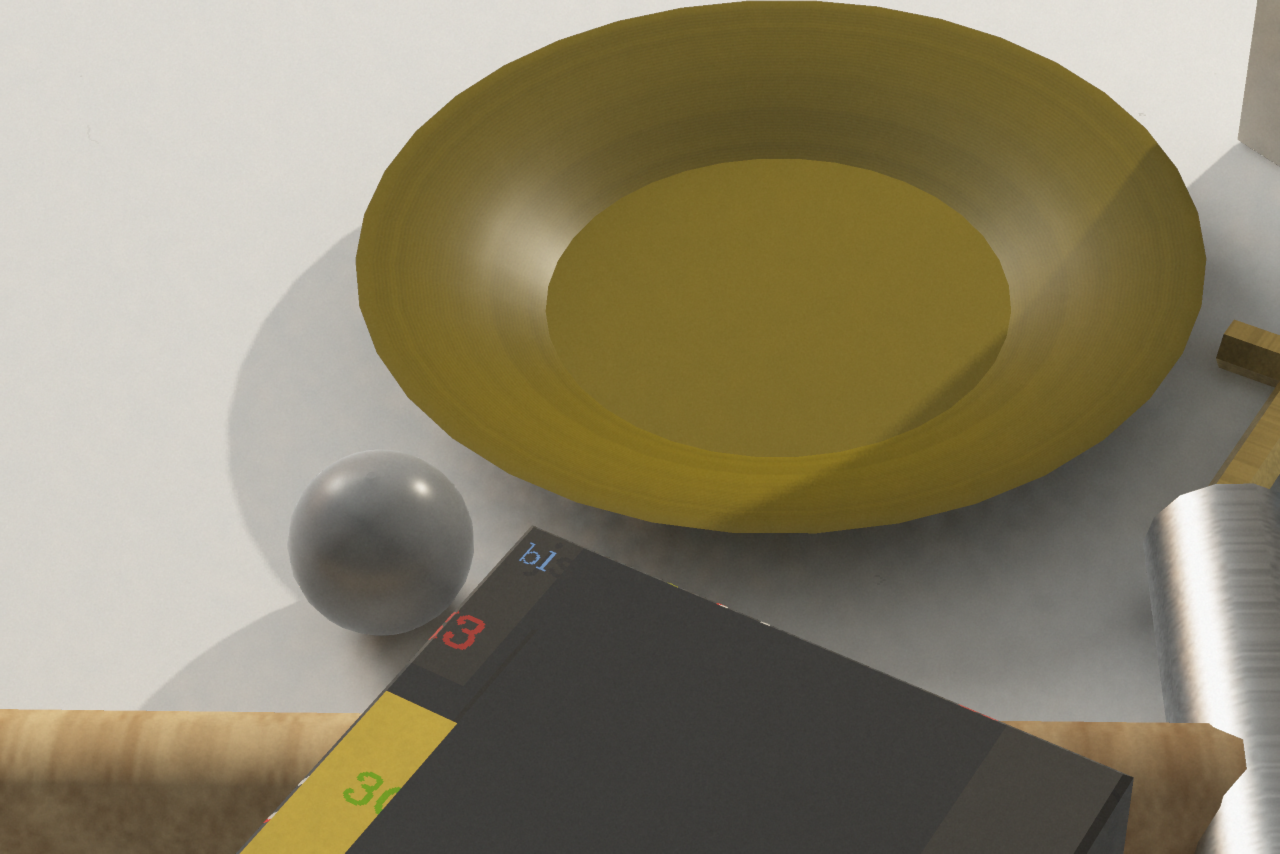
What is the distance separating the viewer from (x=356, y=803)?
0.799 feet

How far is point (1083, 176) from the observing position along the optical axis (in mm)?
503

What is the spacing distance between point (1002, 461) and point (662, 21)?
14.1 centimetres

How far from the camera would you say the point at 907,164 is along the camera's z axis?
52.1cm

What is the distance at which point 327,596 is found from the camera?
0.42 meters

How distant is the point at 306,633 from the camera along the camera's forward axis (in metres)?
0.44

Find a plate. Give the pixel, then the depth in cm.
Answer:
[780,266], 50.2 cm

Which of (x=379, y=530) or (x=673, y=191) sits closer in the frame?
(x=379, y=530)

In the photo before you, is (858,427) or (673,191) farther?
(673,191)

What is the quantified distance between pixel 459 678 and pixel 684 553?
0.656ft

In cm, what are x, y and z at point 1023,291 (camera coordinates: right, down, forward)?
(7.1, -2.5, 49.2)

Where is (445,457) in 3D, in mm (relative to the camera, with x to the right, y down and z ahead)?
(-34, 5, 472)

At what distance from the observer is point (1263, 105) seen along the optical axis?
52.0cm

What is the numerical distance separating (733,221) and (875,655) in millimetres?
112

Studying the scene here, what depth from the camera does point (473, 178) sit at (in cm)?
50.9

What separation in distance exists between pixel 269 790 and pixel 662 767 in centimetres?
15.4

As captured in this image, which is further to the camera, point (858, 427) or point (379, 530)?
point (858, 427)

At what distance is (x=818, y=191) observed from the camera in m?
0.52
